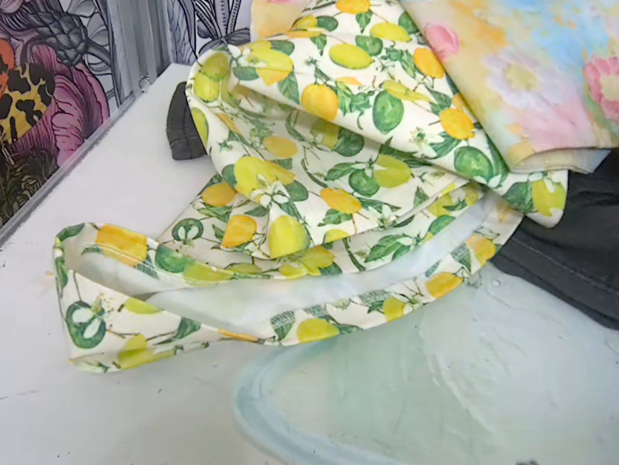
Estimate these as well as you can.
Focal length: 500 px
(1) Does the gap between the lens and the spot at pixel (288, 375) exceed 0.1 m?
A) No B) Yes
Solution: B
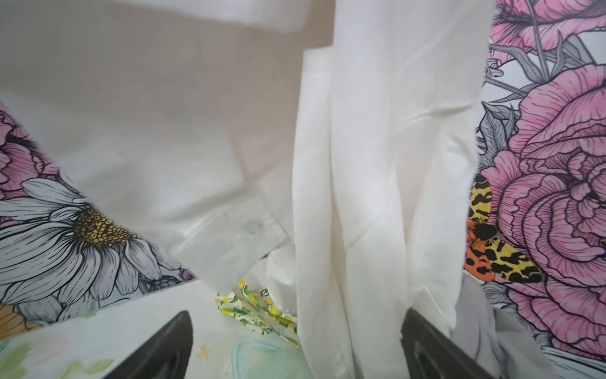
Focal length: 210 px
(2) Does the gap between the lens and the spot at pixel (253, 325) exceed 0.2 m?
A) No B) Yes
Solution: B
